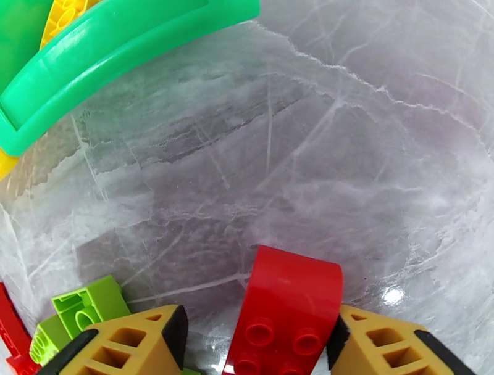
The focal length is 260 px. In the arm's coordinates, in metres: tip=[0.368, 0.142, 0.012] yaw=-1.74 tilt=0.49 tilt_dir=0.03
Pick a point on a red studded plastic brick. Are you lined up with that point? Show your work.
Red studded plastic brick: at (289, 289)
Spot straight below the gripper: (260, 317)
Offset right in the picture ≈ 0.010 m
Offset up in the picture ≈ 0.018 m
Picture right, in the arm's axes = (cos(yaw), sin(yaw)) = (cos(-1.74), sin(-1.74)) = (-0.168, -0.986)
Picture up, in the arm's axes = (-sin(yaw), cos(yaw)) = (0.986, -0.168)
Move = offset right × picture right + offset up × picture up = 0.010 × (-0.168, -0.986) + 0.018 × (0.986, -0.168) = (0.016, -0.013) m
New position = tip + move = (0.368, 0.142) + (0.016, -0.013) = (0.384, 0.129) m
Length of the move = √(0.016² + (-0.013)²) = 0.021 m
Lined up (within 0.02 m)? 0.021 ≥ 0.02, so no
